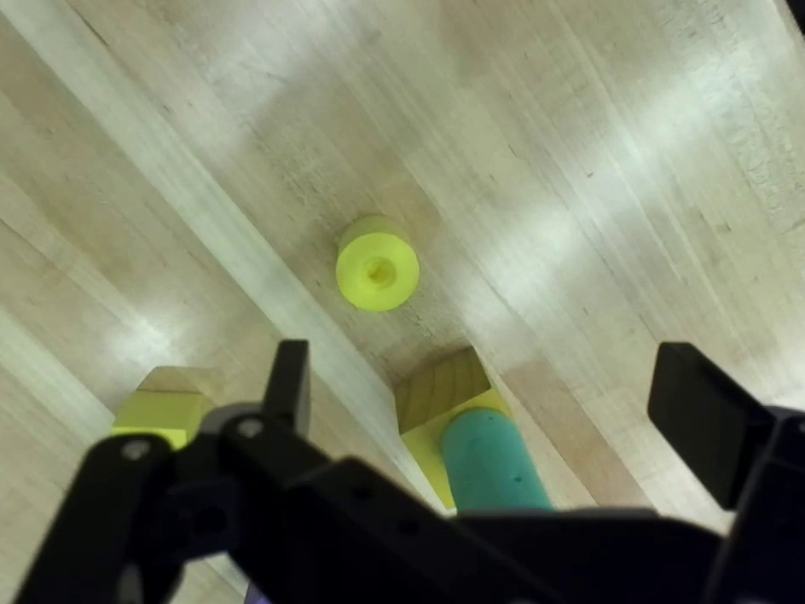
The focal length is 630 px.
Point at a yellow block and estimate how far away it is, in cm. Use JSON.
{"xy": [448, 389], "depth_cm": 31.0}
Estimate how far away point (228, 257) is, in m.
0.319
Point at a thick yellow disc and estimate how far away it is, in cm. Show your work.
Pixel: (377, 257)
Edges: (337, 263), (418, 263)
Size in pixels = 418 − 337 = 81 px
Physical size ≈ 3.6 cm
Depth = focal length × physical size / size in pixels = 630 × 3.6 / 81 = 28.0 cm
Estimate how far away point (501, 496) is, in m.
0.237
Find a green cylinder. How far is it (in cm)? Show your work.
Pixel: (487, 460)
Edges: (448, 475), (528, 455)
Size in pixels = √((528 − 448)² + (475 − 455)²) = 82 px
Physical size ≈ 3.5 cm
Depth = focal length × physical size / size in pixels = 630 × 3.5 / 82 = 26.9 cm
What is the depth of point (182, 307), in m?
0.328
